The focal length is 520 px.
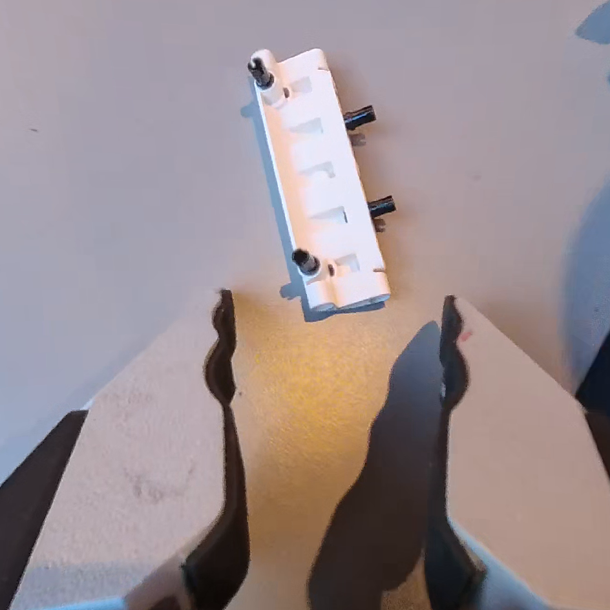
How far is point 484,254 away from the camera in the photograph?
0.565 feet

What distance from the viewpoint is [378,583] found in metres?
0.13

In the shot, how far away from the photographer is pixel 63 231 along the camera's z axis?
0.523ft

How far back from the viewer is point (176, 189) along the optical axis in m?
0.17

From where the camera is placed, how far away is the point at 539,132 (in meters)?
0.19

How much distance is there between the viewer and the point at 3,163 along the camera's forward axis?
165mm

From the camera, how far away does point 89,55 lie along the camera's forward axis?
0.18 metres

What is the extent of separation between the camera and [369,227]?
0.16m

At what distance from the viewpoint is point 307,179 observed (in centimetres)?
16.9
